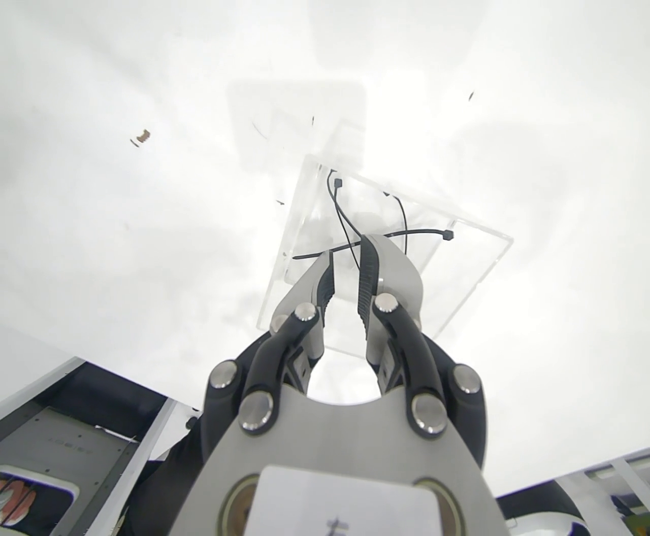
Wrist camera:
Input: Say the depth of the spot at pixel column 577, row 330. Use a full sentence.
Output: The spot at pixel column 577, row 330 sits 17.1 centimetres from the camera.
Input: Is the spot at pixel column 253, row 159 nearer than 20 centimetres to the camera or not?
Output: yes
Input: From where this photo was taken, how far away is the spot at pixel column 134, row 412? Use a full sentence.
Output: The spot at pixel column 134, row 412 appears at a camera distance of 52.8 centimetres.
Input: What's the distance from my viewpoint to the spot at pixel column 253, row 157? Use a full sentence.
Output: The spot at pixel column 253, row 157 appears at a camera distance of 12.4 centimetres.
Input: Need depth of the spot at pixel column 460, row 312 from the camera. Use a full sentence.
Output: In camera coordinates, the spot at pixel column 460, row 312 has a depth of 16.9 centimetres.
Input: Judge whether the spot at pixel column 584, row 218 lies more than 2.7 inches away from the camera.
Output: yes
